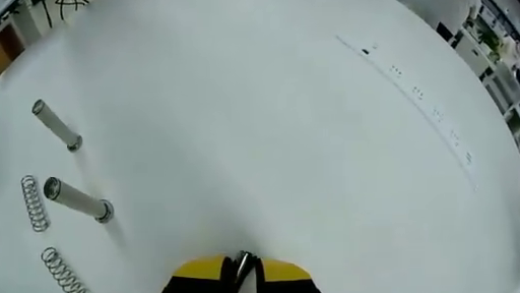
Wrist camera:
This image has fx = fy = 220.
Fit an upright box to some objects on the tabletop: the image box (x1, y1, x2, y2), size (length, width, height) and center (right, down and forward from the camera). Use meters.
- metal cylinder: [44, 177, 114, 223], [0.015, 0.012, 0.059], [-0.102, 0.031, 0.091] m

